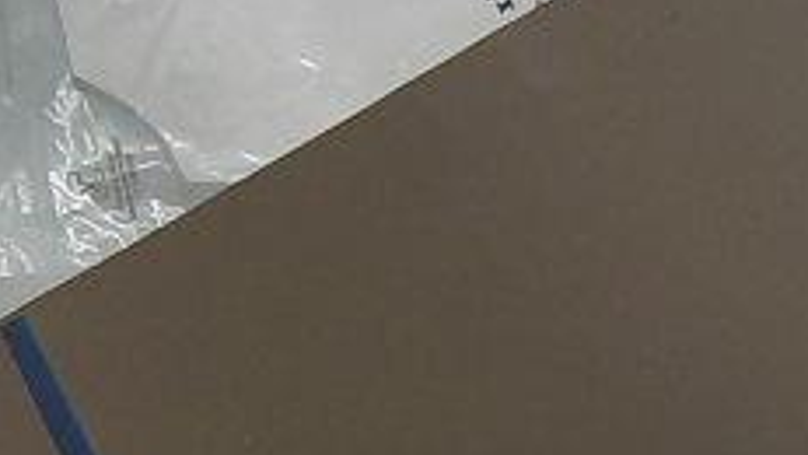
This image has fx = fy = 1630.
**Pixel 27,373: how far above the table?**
~0.0 cm

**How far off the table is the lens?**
~45.2 cm

